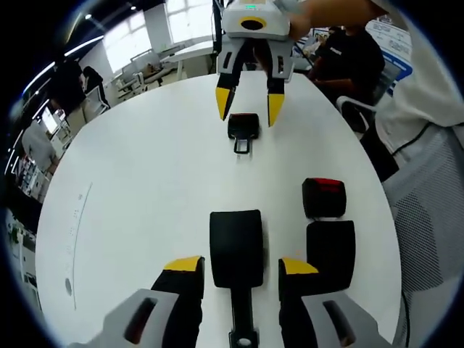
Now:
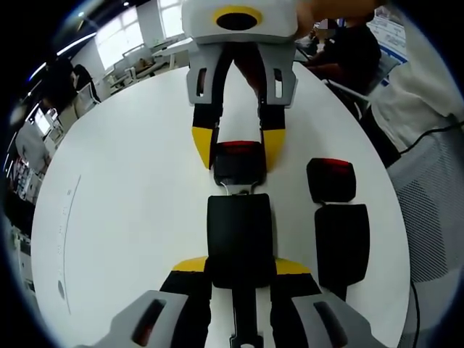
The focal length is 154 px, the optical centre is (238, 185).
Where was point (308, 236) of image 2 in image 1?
[300, 247]
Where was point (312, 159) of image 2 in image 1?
[307, 179]
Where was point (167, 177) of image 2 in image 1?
[177, 191]
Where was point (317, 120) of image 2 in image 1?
[317, 137]
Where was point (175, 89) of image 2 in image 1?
[183, 102]
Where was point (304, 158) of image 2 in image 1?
[301, 175]
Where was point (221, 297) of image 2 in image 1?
[222, 297]
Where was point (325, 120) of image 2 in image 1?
[324, 137]
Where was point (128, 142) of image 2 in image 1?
[139, 153]
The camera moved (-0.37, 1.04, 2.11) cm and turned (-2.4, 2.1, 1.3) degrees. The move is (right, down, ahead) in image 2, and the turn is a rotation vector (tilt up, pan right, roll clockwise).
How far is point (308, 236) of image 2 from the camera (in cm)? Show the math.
Match in image 1: (300, 247)
Lens distortion: too large to triangulate
Estimated depth: about 13.0 cm
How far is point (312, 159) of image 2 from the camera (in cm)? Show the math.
Match in image 1: (307, 179)
Lens distortion: too large to triangulate
Estimated depth: about 14.4 cm
